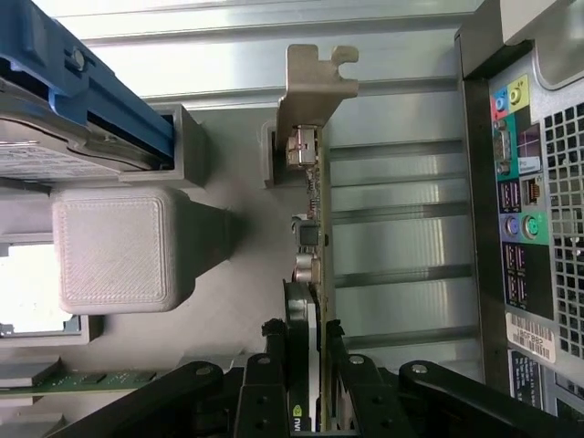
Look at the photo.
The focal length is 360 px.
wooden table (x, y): Not in frame.
lens-to-blue-railed drive distance: 9.9 centimeters.
depth to the grey holder block at (114, 246): 7.8 centimeters.
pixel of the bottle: Not in view.
camera range to pixel (402, 359): 22.6 centimeters.
pixel (154, 405) z distance from camera: 8.4 centimeters.
